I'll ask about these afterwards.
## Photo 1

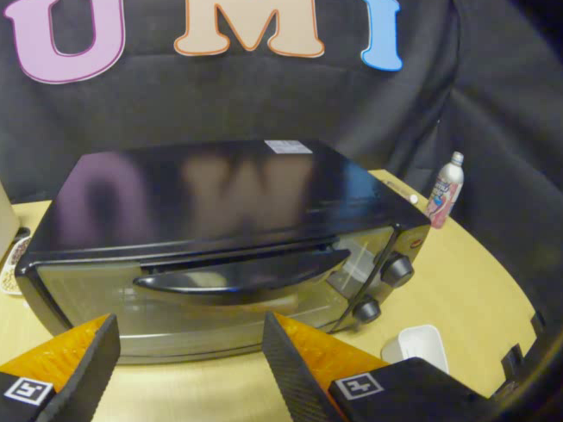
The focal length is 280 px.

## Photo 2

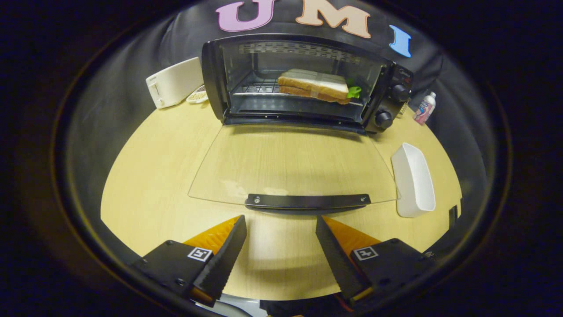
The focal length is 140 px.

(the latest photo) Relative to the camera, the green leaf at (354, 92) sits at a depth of 182 mm.
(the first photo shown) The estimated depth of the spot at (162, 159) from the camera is 268 mm.
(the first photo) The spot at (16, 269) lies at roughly 112 mm from the camera.
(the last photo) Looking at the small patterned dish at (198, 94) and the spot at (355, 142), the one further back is the small patterned dish at (198, 94).
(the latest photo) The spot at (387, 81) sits 144 mm from the camera.
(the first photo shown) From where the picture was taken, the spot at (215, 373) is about 251 mm away.
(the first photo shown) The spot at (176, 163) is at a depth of 262 mm.
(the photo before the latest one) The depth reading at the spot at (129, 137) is 538 mm.
